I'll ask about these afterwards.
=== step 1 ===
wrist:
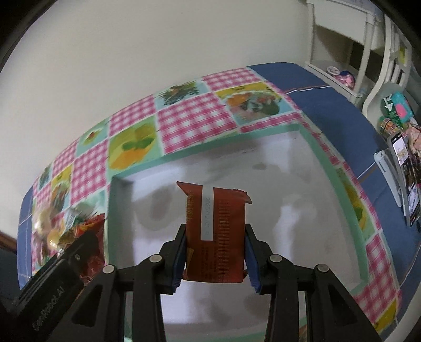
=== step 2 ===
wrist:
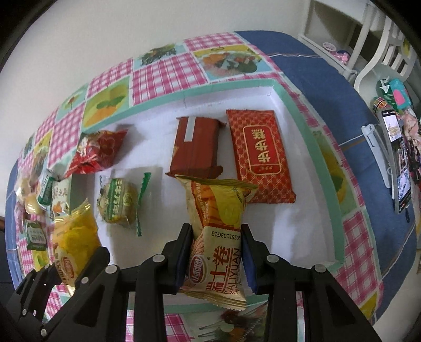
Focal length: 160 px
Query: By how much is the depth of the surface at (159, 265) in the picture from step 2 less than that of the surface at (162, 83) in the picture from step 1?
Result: 25.5cm
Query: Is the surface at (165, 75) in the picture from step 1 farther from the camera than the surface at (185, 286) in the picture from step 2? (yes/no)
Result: Yes
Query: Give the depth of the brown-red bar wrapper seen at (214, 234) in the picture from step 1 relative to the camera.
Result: 10.2cm
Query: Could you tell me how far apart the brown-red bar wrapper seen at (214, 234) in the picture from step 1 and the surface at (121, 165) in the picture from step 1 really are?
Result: 23.3cm
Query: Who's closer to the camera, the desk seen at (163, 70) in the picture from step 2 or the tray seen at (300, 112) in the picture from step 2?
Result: The tray
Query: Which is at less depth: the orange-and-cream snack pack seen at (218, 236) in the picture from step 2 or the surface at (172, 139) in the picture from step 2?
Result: The orange-and-cream snack pack seen at (218, 236) in the picture from step 2
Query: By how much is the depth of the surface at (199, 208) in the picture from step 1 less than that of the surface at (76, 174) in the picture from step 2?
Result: 5.6cm
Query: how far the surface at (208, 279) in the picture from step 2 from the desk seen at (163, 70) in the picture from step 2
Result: 31.0cm
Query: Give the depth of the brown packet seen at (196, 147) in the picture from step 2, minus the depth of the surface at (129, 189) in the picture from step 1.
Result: -7.8cm
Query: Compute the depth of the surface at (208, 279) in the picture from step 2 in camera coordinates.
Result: 8.7cm
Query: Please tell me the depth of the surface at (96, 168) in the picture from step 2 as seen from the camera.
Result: 15.6cm
